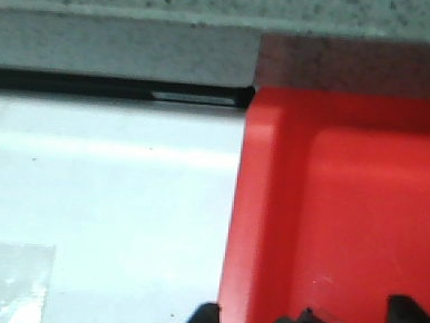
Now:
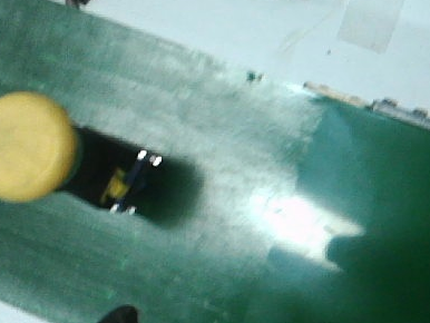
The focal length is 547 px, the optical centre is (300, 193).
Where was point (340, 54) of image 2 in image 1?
out of view
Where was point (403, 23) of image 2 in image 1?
[57, 293]
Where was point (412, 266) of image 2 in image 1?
out of view
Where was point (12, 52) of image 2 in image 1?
out of view
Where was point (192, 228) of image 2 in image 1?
out of view
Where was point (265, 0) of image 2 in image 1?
out of view
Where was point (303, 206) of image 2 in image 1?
out of view
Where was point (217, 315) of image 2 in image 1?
out of view
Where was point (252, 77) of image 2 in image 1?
out of view
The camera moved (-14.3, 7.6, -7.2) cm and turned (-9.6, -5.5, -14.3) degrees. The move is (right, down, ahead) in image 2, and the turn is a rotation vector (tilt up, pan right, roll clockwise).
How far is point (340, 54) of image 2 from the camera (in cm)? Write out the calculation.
In image 1: out of view, so can't triangulate
Depth by eye ≈ 32.1 cm
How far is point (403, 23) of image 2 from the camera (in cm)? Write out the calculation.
In image 1: (57, 293)
Lens distortion: small
With the camera's turn undone = (57, 293) rotated by (9.6, 5.5, 14.3) degrees = (114, 146)
Disparity in x = 114 − 403 = -289 px
Pixels from centre = 114 − 300 = -186 px
Depth = (focal length × move right − pixels from centre × move ahead) / disparity = (547 × (-14.3) − (-186) × (-7.2)) / (-289) = (-7822.1 − 1339.2) / (-289) = -9161.3 / (-289) = 31.7 cm
